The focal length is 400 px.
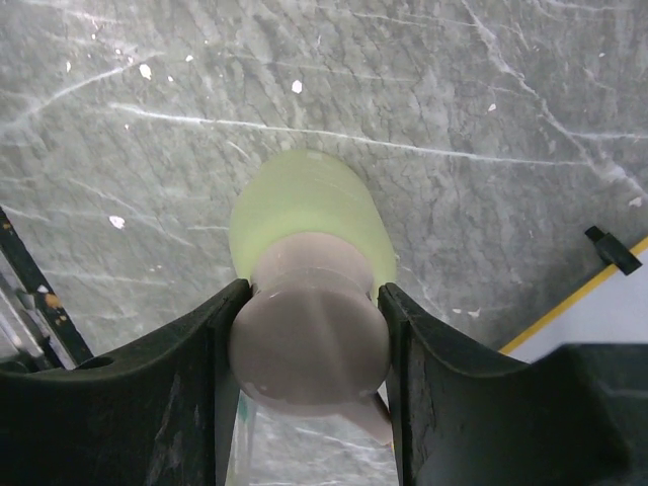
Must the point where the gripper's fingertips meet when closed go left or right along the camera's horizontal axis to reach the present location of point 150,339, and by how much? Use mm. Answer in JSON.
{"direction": "left", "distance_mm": 37}

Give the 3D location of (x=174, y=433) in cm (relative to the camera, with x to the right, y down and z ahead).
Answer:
(-2.9, 3.6, 7.3)

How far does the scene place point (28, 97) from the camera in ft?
0.820

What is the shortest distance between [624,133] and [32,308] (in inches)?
18.59

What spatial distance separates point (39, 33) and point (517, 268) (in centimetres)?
36.5

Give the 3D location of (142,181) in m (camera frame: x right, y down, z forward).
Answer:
(-0.131, -0.040, 0.274)

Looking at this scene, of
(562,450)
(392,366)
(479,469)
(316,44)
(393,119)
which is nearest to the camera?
(562,450)

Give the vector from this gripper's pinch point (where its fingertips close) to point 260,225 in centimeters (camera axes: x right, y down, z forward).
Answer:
(-2.5, -2.3, 1.0)

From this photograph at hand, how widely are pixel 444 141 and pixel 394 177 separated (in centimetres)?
4.2

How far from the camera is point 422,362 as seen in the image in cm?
9.0

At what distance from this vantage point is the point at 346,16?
241 millimetres

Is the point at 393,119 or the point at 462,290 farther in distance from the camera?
the point at 462,290

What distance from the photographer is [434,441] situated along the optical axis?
0.083 meters

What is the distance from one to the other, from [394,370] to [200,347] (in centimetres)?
6.2

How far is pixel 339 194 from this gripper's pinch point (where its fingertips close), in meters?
0.048

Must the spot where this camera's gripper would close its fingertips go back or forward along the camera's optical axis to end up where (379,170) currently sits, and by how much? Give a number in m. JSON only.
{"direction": "forward", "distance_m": 0.131}

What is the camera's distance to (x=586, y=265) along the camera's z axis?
12.56 inches

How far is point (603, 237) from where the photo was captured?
28.4cm

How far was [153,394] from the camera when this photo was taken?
63mm

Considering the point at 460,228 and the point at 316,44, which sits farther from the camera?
the point at 460,228

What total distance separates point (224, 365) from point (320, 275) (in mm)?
36

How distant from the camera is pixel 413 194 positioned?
11.35 inches

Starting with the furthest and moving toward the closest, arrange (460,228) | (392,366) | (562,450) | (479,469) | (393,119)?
(460,228)
(393,119)
(392,366)
(479,469)
(562,450)

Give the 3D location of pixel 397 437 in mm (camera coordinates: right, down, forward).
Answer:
(20, 60, 119)

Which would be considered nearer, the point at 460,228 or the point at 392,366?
the point at 392,366

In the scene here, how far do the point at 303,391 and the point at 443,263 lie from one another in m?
0.223

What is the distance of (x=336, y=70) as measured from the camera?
0.253 metres
